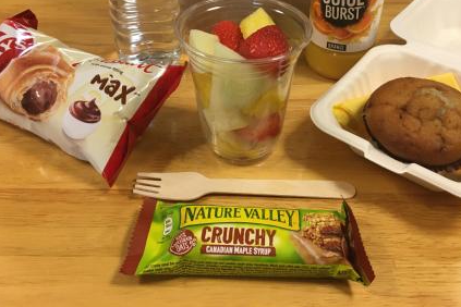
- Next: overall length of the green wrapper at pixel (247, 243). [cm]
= 15.0
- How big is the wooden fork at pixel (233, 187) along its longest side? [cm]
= 15.8
